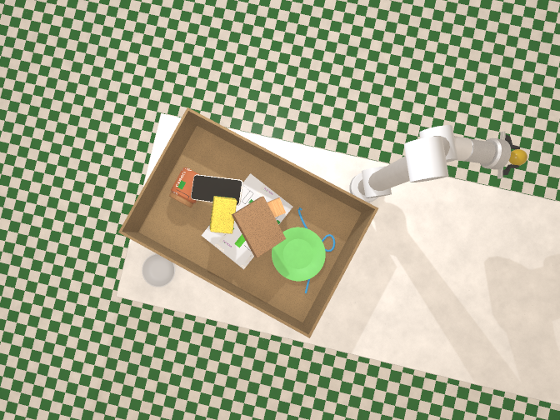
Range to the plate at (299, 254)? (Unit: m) 1.39m.
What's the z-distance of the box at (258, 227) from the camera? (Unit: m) 1.24m.
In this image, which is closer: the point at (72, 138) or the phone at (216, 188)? The phone at (216, 188).
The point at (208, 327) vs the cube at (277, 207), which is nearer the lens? The cube at (277, 207).
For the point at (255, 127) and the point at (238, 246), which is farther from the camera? The point at (255, 127).
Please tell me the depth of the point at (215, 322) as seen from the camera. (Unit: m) 2.21m.
